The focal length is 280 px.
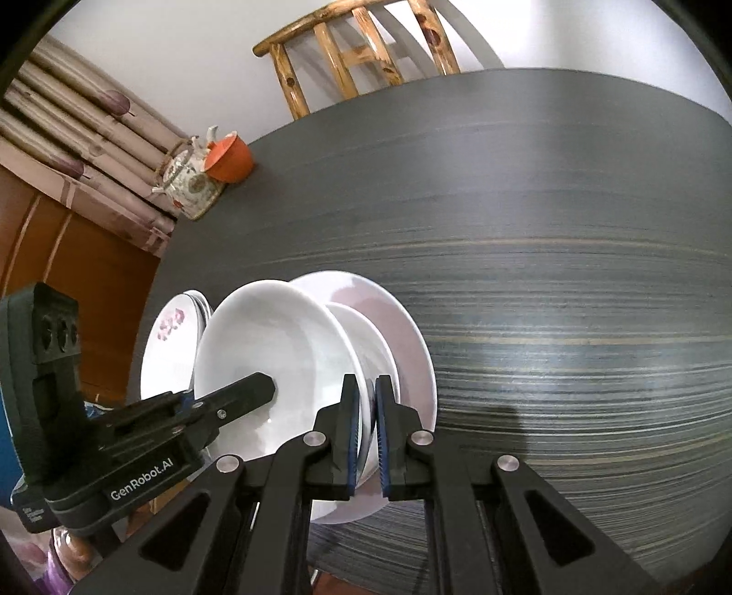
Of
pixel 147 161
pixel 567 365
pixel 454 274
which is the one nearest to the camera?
pixel 567 365

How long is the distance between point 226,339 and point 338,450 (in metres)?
0.11

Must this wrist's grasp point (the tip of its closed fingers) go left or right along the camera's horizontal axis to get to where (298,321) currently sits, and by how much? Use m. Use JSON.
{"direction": "left", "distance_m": 0.035}

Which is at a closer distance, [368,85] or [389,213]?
[389,213]

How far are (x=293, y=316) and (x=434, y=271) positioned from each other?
116 millimetres

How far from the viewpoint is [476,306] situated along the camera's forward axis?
18.6 centimetres

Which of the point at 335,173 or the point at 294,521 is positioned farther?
the point at 335,173

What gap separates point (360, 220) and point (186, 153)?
1.286 ft

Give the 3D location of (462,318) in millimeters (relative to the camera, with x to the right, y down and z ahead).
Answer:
(69, 6, 188)

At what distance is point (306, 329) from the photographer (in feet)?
0.49

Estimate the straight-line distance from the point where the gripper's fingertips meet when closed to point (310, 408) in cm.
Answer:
5.0

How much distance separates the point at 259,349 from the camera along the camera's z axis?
6.34 inches

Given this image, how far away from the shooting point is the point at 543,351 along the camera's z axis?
0.510ft

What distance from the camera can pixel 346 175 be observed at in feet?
0.96

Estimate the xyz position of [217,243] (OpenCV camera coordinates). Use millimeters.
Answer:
(-220, -100, 375)

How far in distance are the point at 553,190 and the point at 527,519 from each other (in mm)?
238

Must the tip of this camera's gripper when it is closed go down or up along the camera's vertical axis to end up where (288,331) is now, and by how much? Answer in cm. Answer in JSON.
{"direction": "up", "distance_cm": 2.5}

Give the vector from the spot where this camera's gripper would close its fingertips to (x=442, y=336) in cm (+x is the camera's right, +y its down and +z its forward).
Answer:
(5.4, -1.8, 6.2)

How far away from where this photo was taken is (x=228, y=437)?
0.15 metres

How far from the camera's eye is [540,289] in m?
0.17

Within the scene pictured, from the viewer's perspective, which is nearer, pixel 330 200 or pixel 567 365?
pixel 567 365

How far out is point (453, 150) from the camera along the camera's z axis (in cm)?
24.0

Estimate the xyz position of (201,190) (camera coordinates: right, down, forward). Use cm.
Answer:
(-29.0, -21.4, 40.8)

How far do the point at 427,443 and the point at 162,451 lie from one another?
0.356 ft

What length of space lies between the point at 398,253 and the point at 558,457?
0.646ft

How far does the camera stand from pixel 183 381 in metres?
0.29

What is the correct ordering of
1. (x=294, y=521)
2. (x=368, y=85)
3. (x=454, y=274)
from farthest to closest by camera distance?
(x=368, y=85) → (x=454, y=274) → (x=294, y=521)
